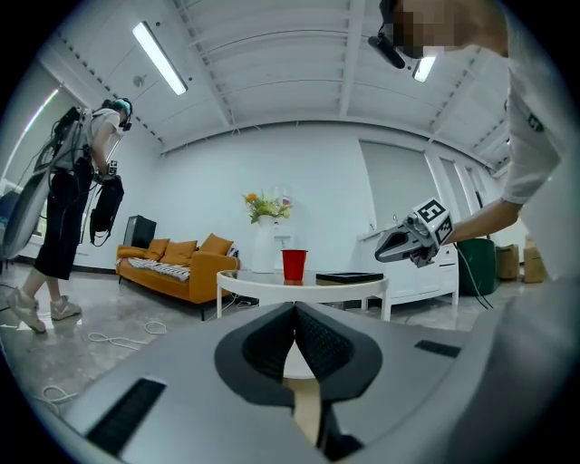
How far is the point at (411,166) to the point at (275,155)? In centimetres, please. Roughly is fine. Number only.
233

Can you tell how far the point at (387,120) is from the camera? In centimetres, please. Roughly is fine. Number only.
167

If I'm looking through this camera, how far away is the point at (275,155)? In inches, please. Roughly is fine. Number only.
73

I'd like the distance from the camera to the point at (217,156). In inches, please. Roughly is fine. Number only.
78

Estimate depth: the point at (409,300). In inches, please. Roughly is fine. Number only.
34

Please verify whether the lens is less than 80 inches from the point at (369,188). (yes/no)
Yes

